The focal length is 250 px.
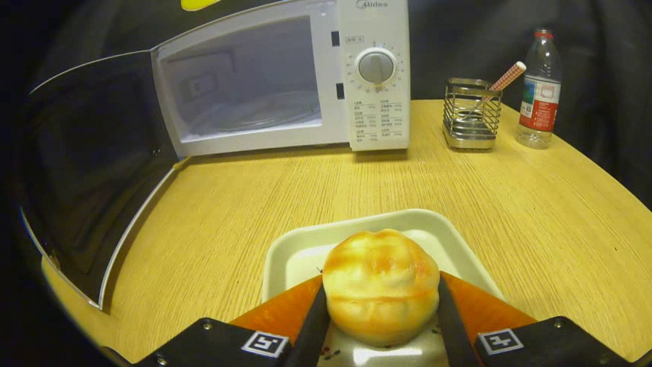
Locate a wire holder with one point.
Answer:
(472, 114)

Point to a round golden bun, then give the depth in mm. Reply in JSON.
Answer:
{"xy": [381, 285], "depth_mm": 108}

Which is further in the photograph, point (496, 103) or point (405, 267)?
point (496, 103)

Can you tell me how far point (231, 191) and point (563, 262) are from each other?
357 millimetres

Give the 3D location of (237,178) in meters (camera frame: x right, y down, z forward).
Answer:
(-0.121, -0.008, 0.327)

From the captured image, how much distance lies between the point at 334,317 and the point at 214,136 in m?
0.337

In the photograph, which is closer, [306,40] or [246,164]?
[306,40]

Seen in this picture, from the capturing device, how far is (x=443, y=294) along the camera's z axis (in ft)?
0.354

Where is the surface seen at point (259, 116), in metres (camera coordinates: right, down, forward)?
(-0.098, -0.106, 0.336)

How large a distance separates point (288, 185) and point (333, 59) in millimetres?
172

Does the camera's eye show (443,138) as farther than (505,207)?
Yes

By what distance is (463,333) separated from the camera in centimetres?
6.8

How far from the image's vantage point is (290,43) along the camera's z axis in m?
0.252

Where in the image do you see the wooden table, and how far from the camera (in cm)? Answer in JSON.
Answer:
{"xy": [561, 223], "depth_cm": 15.5}

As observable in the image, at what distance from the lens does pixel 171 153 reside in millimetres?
367

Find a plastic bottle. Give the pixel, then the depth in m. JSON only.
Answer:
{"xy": [540, 90], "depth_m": 0.231}

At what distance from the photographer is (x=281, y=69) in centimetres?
28.5

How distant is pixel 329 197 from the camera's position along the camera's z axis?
0.852ft

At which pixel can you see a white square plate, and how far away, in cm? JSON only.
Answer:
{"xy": [298, 254], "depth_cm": 19.1}

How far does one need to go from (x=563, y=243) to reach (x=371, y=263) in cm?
17.9

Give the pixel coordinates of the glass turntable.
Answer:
(256, 114)

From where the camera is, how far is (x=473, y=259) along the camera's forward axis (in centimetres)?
13.5

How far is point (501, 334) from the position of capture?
0.181ft
